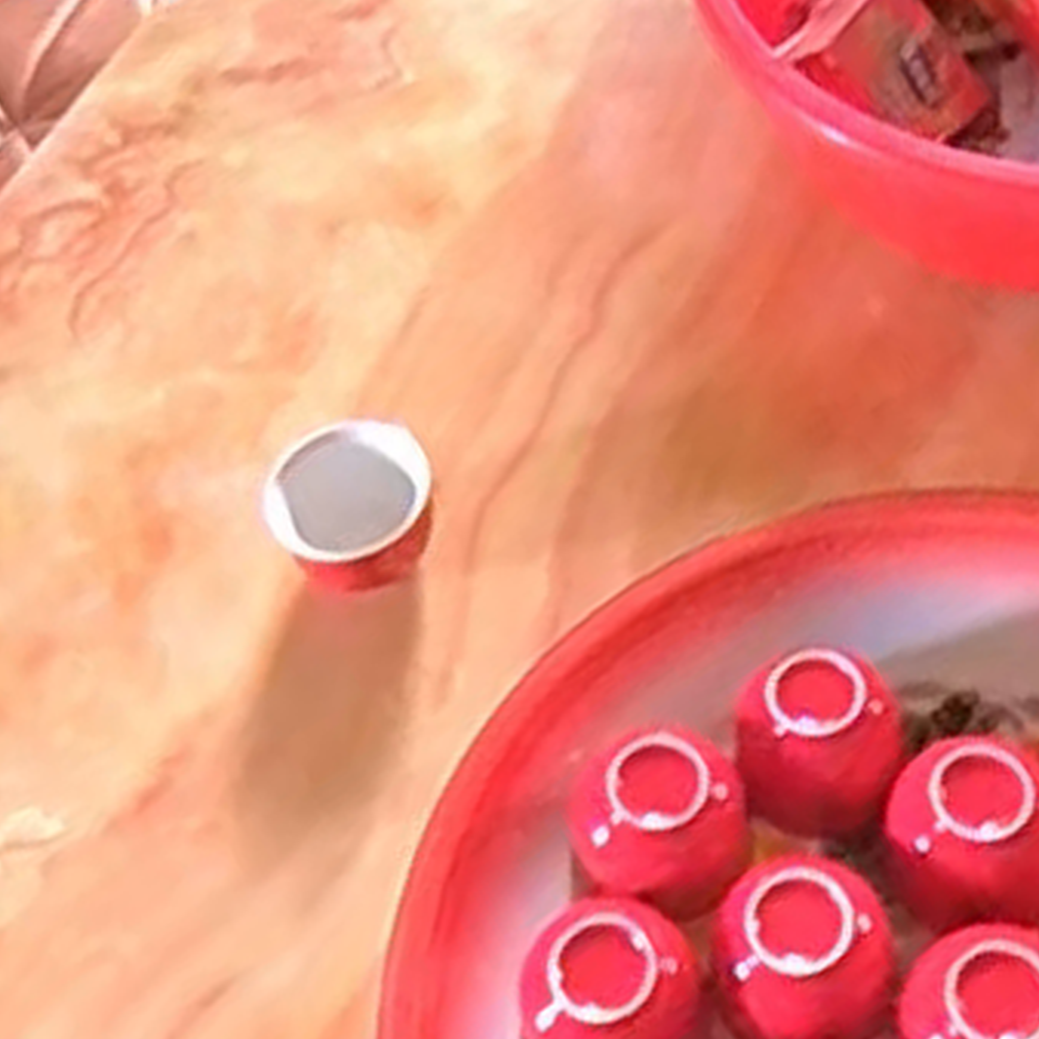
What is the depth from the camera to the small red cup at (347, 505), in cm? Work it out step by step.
Edges: (261, 504), (432, 504)
Actual size parallel to the image plane ≈ 6.0 cm
Size in the image = 432 - 261 = 171 px
Focal length ≈ 1840 px
Depth = focal length × actual size / size in the image = 1840 × 6.0 / 171 = 64.6 cm
